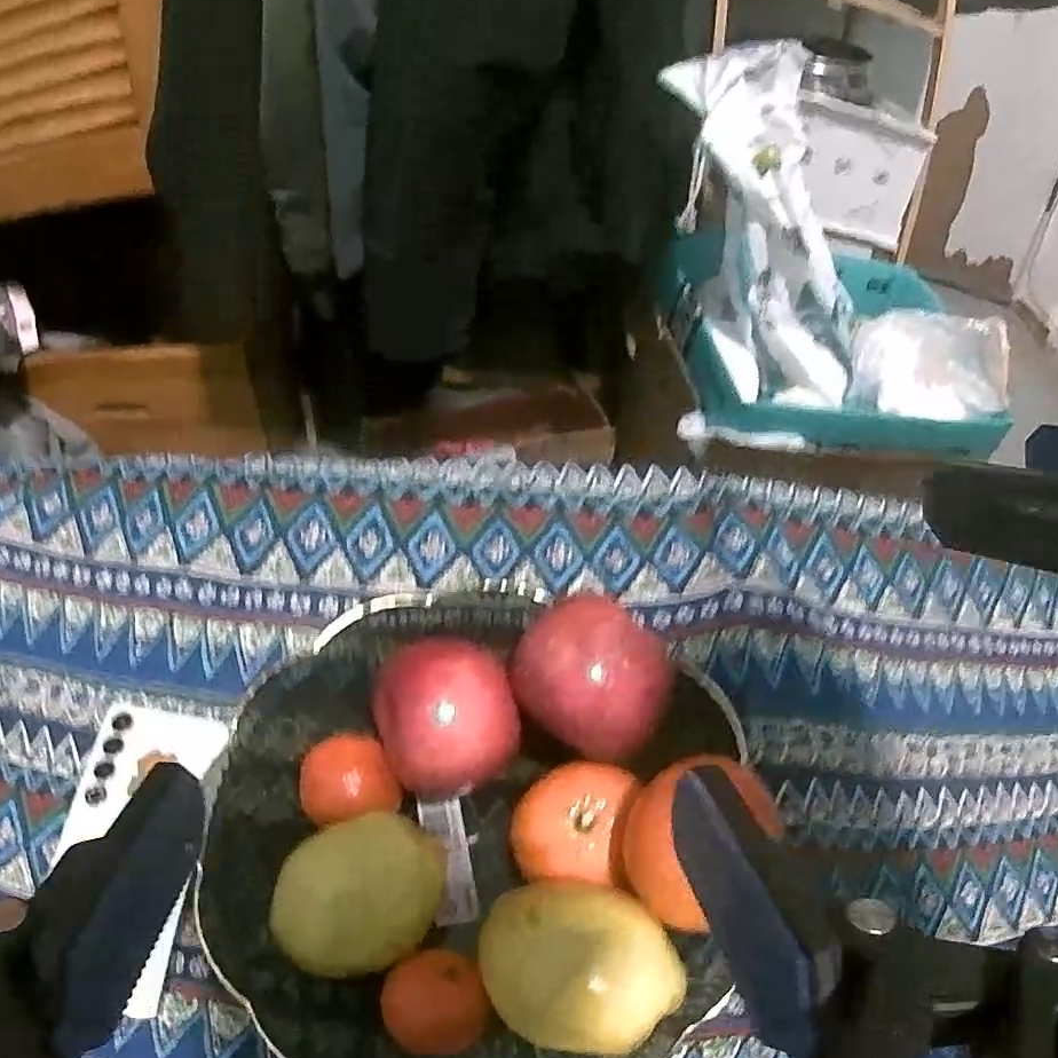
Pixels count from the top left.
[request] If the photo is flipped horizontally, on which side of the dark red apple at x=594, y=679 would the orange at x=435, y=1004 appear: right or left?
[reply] right
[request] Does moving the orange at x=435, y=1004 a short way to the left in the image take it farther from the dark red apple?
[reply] yes
